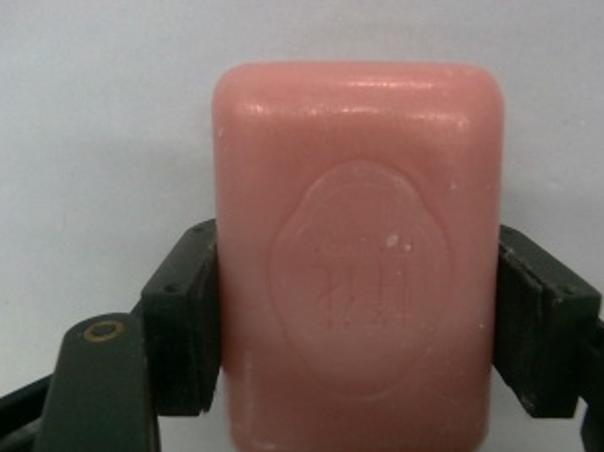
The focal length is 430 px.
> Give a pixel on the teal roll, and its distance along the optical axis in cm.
I'd need a view that shows the teal roll, and this one doesn't.
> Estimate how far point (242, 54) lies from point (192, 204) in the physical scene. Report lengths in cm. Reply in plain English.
About 3.7 centimeters.
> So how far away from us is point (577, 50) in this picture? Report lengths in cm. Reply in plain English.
Around 9.3 centimeters.
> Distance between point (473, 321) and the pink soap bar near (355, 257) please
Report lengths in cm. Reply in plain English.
They're about 2.3 centimeters apart.
